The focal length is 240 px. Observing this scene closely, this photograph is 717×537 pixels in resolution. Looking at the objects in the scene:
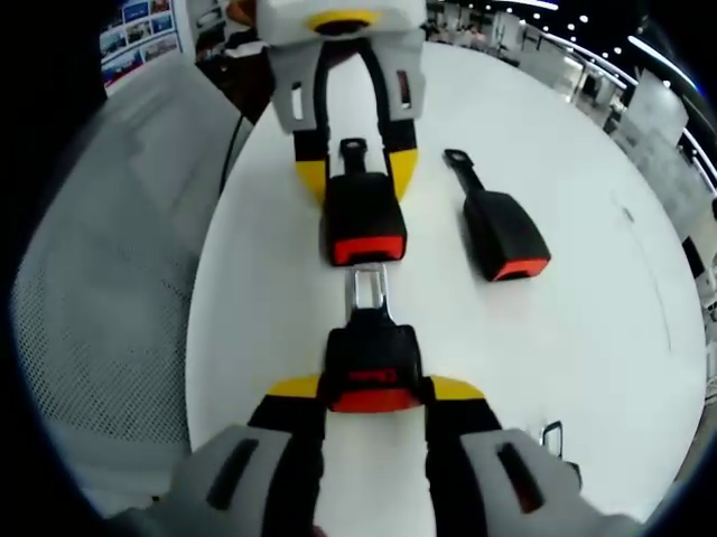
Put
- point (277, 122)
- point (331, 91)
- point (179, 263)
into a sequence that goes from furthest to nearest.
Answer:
point (331, 91) → point (277, 122) → point (179, 263)

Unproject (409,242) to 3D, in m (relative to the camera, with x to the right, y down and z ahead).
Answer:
(0.031, -0.024, 0.171)

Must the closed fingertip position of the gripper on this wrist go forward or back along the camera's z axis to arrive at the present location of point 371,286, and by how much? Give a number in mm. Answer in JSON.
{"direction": "forward", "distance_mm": 28}

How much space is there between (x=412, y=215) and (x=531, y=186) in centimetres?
16.2

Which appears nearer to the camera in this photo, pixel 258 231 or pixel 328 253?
pixel 328 253

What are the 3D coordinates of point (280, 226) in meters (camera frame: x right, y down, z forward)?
(-0.069, -0.039, 0.180)

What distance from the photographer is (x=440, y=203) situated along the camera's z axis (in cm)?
19.0

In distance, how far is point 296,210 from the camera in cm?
18.7

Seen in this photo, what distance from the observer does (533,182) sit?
0.21m

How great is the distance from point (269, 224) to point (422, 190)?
0.14 meters

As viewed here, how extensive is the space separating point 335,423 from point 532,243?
17.2cm

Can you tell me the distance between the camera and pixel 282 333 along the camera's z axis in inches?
5.58

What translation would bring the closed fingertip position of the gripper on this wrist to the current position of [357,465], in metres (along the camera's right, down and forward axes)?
(-0.009, 0.050, -0.021)

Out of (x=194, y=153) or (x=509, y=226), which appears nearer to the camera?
(x=509, y=226)

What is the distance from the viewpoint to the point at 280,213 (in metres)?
0.19

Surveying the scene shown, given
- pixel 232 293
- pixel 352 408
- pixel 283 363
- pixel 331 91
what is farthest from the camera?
pixel 331 91

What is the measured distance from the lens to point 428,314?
14.7 centimetres

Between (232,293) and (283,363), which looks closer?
(283,363)

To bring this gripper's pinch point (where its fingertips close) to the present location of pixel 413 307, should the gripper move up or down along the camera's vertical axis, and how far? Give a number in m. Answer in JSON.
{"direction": "up", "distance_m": 0.041}

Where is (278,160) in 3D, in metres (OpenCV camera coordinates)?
(-0.096, -0.124, 0.224)

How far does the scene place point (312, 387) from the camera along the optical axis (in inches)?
3.57

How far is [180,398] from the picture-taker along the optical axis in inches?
5.00

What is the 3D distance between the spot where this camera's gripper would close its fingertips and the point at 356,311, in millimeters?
43

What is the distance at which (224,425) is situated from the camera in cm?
11.1

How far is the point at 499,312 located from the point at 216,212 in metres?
0.26

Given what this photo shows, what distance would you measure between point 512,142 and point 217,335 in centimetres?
40.6

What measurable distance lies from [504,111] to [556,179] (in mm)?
208
